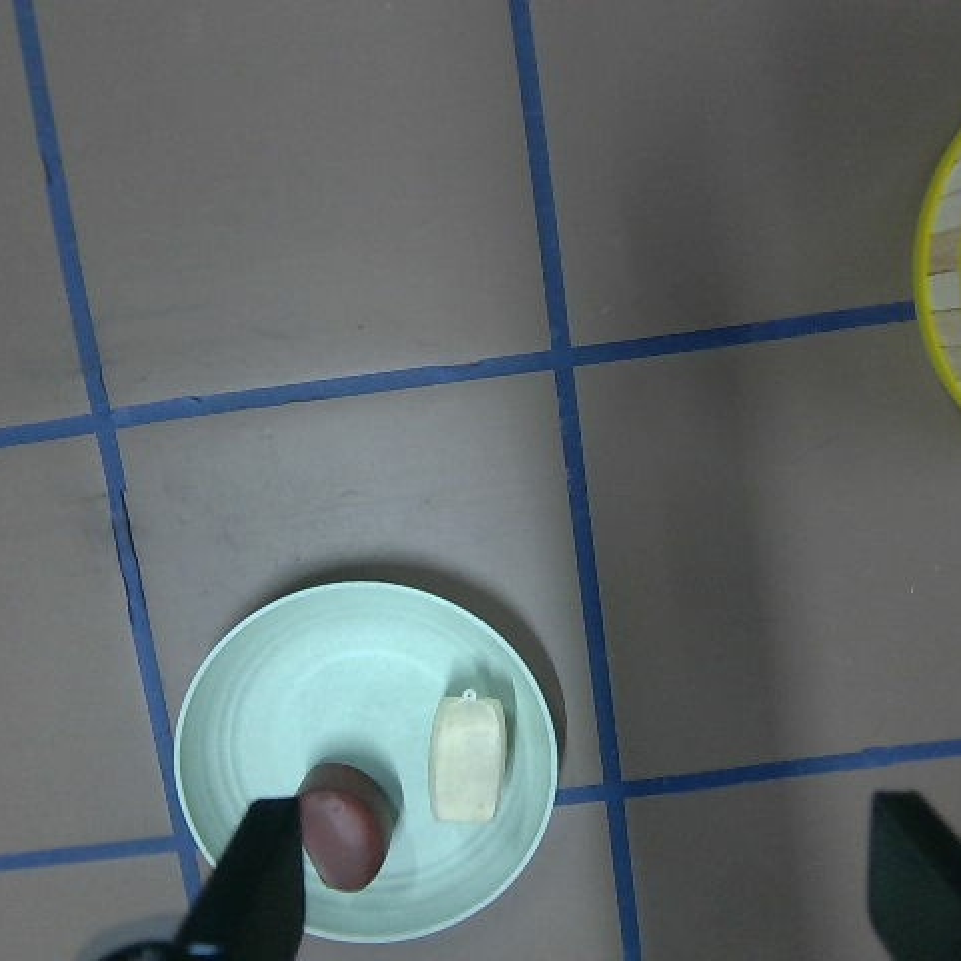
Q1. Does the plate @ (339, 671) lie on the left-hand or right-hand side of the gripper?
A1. left

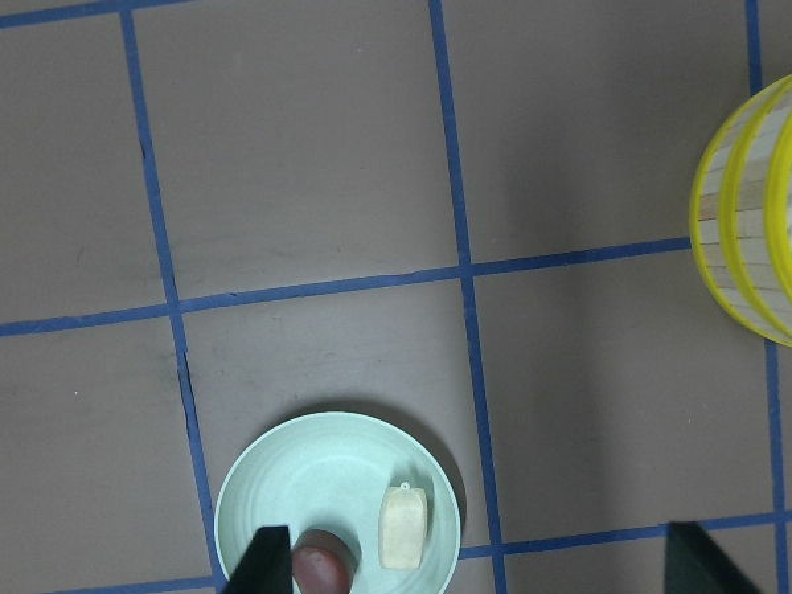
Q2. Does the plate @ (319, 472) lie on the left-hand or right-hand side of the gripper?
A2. left

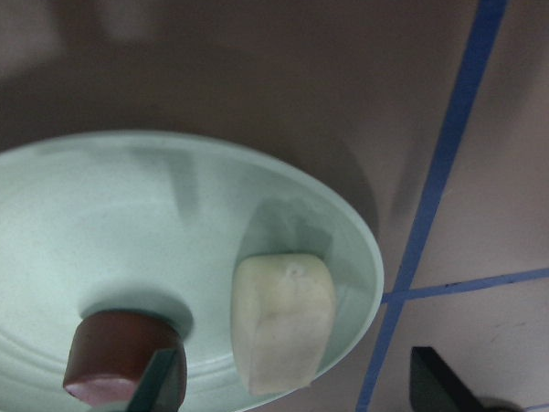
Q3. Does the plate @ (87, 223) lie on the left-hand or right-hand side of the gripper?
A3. left

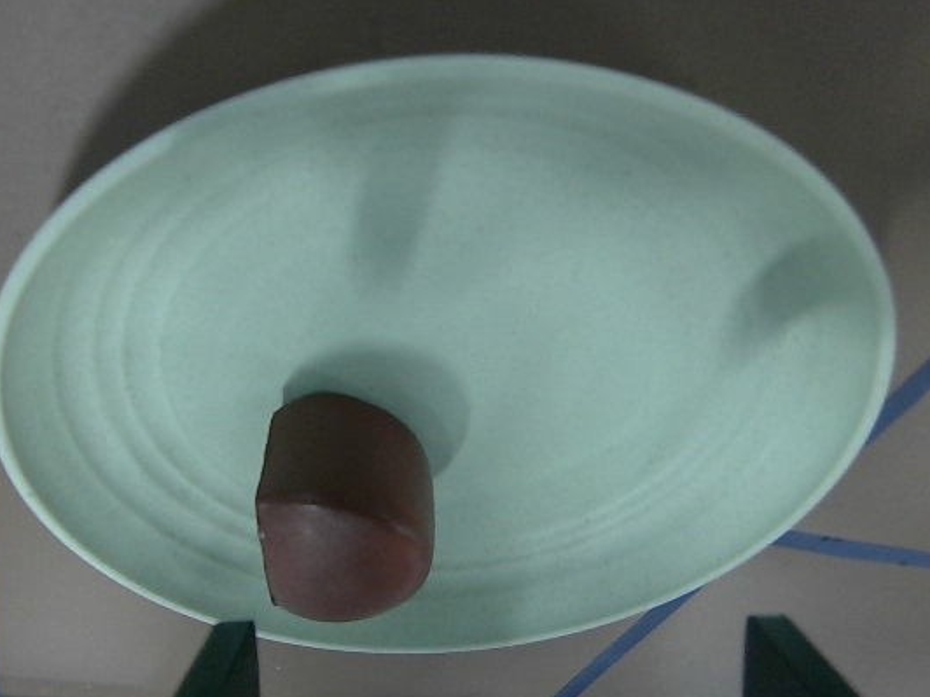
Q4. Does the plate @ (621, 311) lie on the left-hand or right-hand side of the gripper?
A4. right

